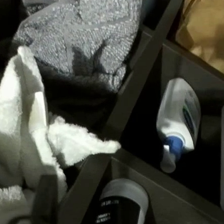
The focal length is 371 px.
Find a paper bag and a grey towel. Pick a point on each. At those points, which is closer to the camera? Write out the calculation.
Paper bag: pixel (220, 18), depth: about 59.8 cm
Grey towel: pixel (89, 29), depth: about 47.5 cm
Depths: 47.5 < 59.8
Closer: grey towel
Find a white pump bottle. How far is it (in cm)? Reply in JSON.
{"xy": [180, 111], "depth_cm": 51.9}
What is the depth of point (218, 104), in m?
0.59
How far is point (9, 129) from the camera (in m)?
0.32
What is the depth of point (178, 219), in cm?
37.5
